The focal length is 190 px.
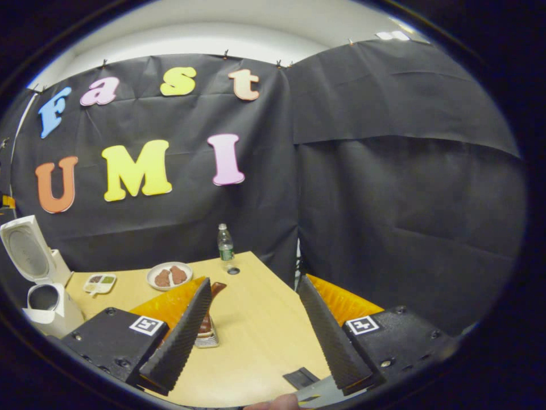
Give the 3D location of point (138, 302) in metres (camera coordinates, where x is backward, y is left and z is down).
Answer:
(-0.405, 0.440, 0.375)

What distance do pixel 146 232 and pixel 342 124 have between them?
1.139m

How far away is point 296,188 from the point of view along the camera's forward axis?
111.6 cm

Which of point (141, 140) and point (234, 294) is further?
point (141, 140)

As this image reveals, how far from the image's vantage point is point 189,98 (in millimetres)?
775

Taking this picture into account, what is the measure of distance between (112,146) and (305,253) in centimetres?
131.0

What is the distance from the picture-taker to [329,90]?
0.817 metres

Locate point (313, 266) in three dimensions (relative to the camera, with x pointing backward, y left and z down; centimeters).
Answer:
(-108.5, -26.5, 43.4)

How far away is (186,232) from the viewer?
81.5 cm

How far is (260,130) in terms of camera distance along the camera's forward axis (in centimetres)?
98.5

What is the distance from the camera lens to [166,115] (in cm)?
72.3

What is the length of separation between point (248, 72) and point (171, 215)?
1.136 metres

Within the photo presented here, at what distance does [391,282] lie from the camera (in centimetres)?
66.6

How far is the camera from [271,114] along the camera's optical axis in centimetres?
101.8

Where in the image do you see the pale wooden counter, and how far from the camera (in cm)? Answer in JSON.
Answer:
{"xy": [257, 319], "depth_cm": 41.4}

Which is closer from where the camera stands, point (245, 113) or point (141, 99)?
point (141, 99)

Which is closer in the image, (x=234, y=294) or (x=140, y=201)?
(x=234, y=294)

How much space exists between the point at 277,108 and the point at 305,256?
109.4 centimetres
